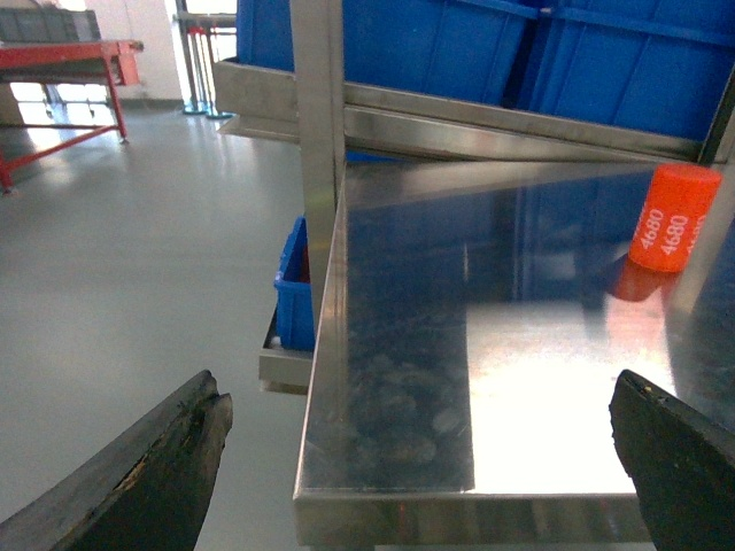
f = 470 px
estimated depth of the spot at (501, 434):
240 millimetres
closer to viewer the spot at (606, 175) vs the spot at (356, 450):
the spot at (356, 450)
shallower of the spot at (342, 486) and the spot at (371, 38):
the spot at (342, 486)
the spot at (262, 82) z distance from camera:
666 millimetres
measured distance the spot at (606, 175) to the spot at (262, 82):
509 millimetres
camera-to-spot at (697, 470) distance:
75 millimetres
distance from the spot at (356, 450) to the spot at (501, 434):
76 millimetres
